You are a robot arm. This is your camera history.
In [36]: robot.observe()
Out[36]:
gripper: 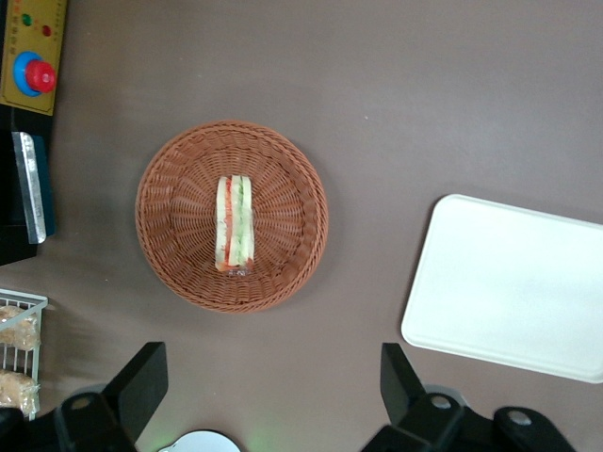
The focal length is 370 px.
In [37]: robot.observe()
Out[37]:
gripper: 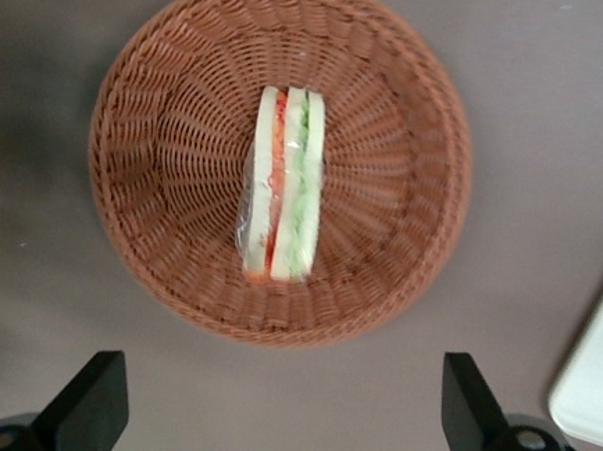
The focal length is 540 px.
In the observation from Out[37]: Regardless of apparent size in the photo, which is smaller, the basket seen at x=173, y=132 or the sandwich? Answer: The sandwich
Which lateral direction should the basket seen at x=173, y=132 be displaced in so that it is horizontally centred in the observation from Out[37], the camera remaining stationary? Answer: Right
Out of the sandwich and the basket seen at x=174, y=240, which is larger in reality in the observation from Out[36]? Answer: The basket
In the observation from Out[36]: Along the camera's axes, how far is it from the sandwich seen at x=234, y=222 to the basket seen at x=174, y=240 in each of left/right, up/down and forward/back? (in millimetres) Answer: 117 mm left, 27 mm down and 85 mm forward
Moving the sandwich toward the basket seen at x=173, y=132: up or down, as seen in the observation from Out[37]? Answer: Up
